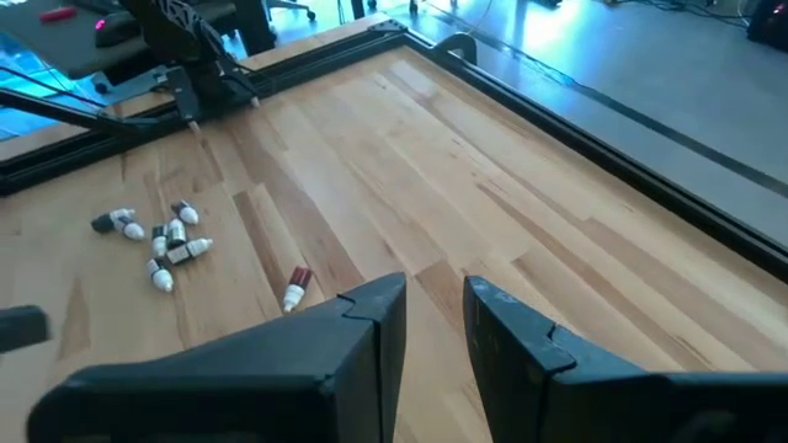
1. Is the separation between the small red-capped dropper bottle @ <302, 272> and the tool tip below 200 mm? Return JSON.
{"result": false}
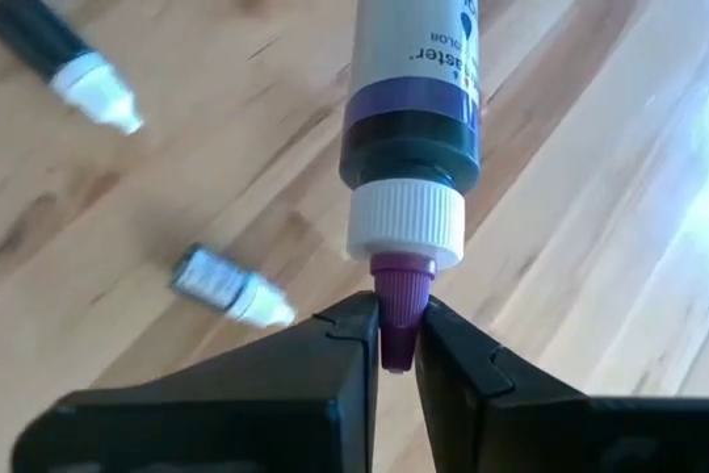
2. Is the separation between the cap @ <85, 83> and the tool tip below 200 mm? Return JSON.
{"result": true}
